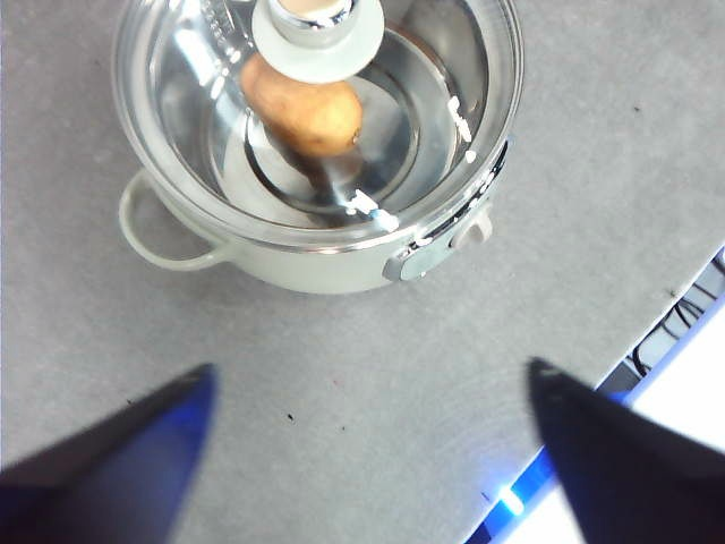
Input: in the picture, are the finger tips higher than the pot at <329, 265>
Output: No
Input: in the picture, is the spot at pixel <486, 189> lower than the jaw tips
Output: No
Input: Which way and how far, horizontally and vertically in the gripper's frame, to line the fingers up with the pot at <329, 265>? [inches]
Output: Left 1.0 inches, down 1.4 inches
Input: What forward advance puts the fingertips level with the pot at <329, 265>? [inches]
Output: 7.1 inches
